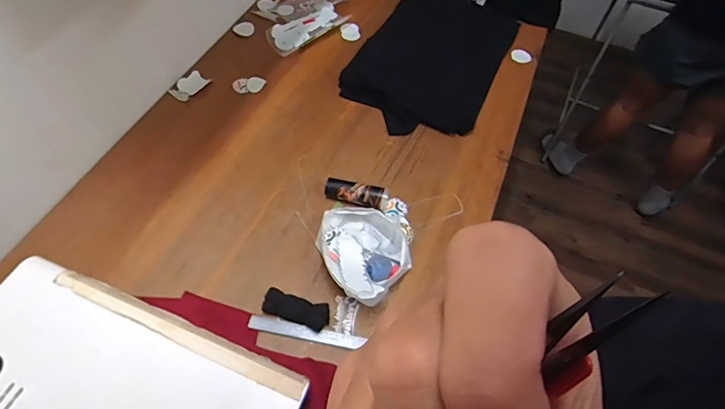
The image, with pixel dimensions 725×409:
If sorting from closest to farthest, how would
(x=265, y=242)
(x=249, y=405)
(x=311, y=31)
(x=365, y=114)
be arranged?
(x=249, y=405) < (x=265, y=242) < (x=365, y=114) < (x=311, y=31)

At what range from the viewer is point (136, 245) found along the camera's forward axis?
2.989 feet

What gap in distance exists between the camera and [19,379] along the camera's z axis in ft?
1.98

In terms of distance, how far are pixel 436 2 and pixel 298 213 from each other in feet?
2.74

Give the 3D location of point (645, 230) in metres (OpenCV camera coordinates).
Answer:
(1.320, 0.122, 2.003)

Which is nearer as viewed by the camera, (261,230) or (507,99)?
(261,230)

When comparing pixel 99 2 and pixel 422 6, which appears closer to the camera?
pixel 99 2

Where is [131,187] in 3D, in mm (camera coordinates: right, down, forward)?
(-545, -40, 1015)

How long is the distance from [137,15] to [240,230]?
579mm

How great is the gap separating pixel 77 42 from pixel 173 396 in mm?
796

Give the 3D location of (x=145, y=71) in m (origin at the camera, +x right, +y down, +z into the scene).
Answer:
(-0.549, -0.335, 1.086)

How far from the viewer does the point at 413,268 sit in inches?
35.97

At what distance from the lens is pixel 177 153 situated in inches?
42.69

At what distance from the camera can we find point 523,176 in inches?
77.62

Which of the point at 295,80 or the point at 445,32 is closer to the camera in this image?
the point at 295,80

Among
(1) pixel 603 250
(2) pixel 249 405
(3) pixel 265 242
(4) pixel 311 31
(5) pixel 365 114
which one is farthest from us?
(1) pixel 603 250

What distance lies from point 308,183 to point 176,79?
1.645 ft

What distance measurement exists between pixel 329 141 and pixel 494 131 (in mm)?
434

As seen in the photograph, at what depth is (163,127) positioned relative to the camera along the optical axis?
1120 millimetres

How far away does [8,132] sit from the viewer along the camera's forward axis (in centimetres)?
85.9

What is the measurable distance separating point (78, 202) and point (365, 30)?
0.91 meters

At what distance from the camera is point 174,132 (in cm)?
111.6

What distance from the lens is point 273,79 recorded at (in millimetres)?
1201
